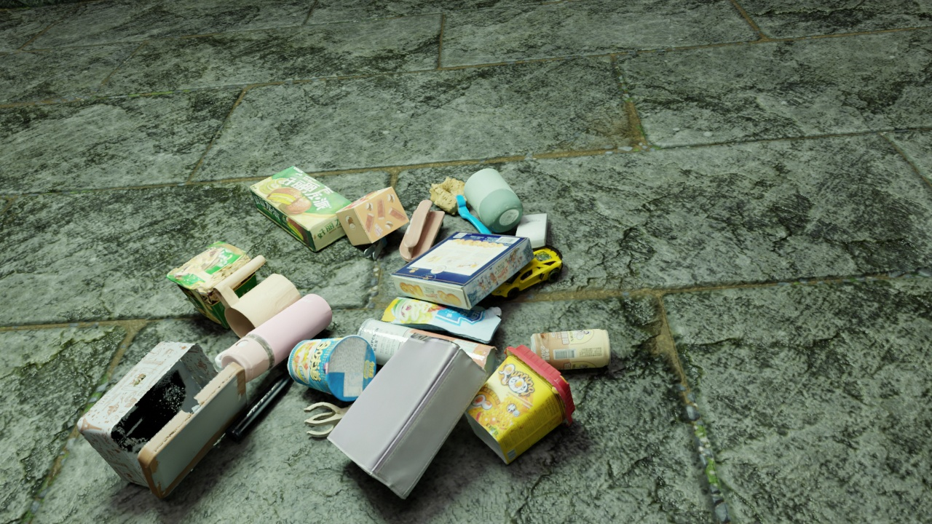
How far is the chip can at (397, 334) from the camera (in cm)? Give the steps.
Opposite edges: (357, 334), (495, 365)
Real size parallel to the image plane ≈ 21.9 cm
Apparent size = √((495 − 357)² + (365 − 334)²) = 141 px
Focal length ≈ 670 px
Depth = focal length × real size ÷ apparent size = 670 × 21.9 ÷ 141 = 104.1 cm
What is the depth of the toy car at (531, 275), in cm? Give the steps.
Opposite edges: (505, 297), (555, 249)
Real size parallel to the image plane ≈ 12.3 cm
Apparent size = √((555 − 505)² + (297 − 249)²) = 69 px
Depth = focal length × real size ÷ apparent size = 670 × 12.3 ÷ 69 = 119.4 cm
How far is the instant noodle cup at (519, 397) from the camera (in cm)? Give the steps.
Opposite edges: (555, 368), (483, 441)
Real size parallel to the image plane ≈ 14.2 cm
Apparent size = √((555 − 483)² + (441 − 368)²) = 103 px
Depth = focal length × real size ÷ apparent size = 670 × 14.2 ÷ 103 = 92.4 cm
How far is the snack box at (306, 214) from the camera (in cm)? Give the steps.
Opposite edges: (266, 178), (344, 235)
Real size parallel to the image plane ≈ 20.3 cm
Apparent size = √((344 − 266)² + (235 − 178)²) = 97 px
Depth = focal length × real size ÷ apparent size = 670 × 20.3 ÷ 97 = 140.2 cm
